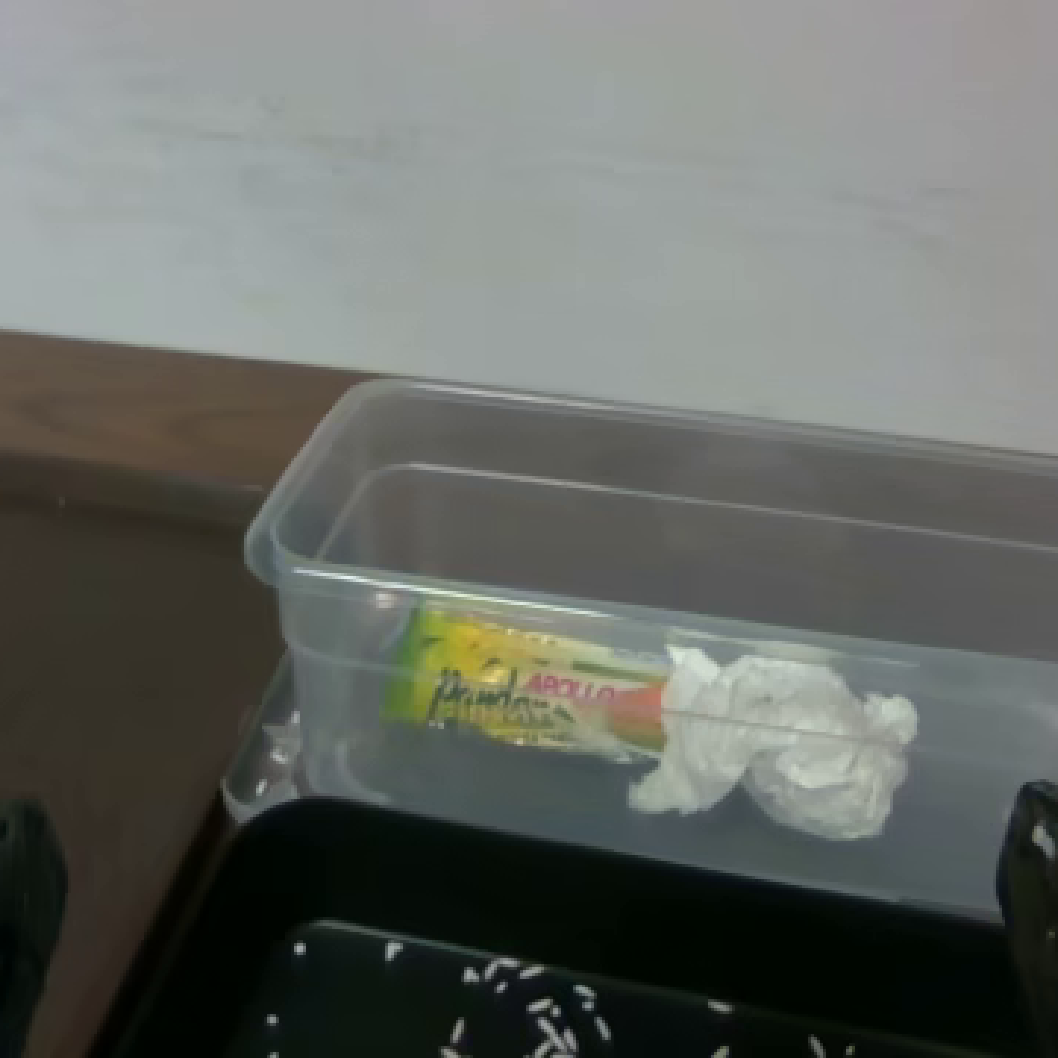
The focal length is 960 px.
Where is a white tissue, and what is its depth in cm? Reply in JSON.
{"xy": [771, 730], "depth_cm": 26.1}
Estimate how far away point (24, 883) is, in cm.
9.1
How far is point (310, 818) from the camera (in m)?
0.26
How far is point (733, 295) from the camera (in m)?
0.58
